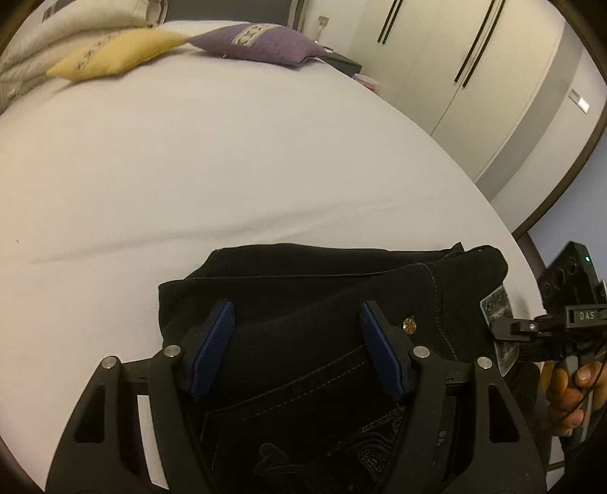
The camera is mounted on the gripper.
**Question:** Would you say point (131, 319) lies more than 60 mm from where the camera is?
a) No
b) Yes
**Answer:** b)

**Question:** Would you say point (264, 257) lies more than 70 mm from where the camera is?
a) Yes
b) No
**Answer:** a)

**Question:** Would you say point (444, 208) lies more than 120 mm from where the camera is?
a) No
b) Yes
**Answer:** b)

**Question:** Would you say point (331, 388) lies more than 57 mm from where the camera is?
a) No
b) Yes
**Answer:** b)

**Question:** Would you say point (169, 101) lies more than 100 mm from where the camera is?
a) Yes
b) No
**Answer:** a)

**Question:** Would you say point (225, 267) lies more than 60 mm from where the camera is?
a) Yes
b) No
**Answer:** a)

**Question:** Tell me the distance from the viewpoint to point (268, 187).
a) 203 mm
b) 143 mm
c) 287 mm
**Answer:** a)

